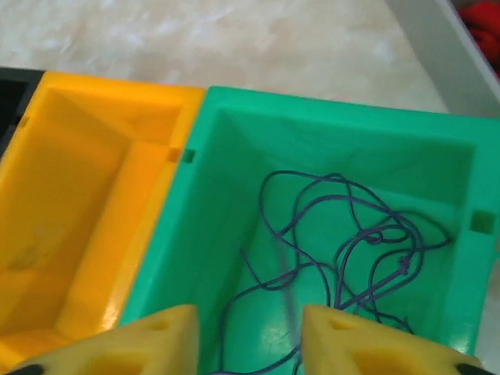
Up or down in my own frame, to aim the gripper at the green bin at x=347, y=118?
up

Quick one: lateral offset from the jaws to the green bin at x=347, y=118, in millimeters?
right: 37 mm

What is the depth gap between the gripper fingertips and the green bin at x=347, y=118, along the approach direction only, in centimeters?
approximately 7.2 cm

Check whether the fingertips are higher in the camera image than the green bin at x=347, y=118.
no

